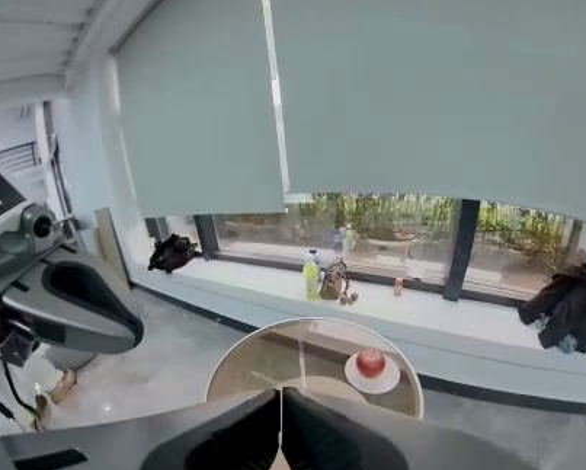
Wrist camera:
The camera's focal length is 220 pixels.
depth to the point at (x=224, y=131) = 139.8 centimeters
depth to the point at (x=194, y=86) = 140.5 centimeters
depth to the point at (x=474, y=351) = 78.1 centimeters
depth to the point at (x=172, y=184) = 181.8 centimeters
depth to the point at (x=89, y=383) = 100.5 centimeters
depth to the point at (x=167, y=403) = 94.5 centimeters
